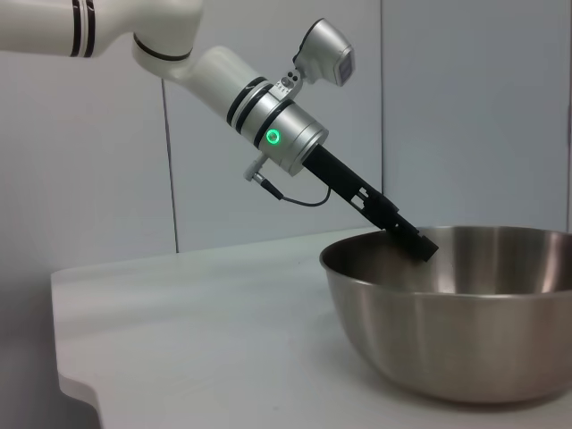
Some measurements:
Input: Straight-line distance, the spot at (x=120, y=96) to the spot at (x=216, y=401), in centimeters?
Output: 55.7
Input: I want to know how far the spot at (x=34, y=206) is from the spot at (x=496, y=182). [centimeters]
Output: 66.2
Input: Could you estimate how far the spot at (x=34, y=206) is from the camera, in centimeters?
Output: 78.0
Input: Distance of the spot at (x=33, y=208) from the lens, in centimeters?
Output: 78.1
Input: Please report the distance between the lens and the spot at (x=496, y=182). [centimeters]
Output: 78.2
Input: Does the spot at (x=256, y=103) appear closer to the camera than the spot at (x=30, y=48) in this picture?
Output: nope
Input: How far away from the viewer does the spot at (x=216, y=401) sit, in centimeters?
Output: 38.6
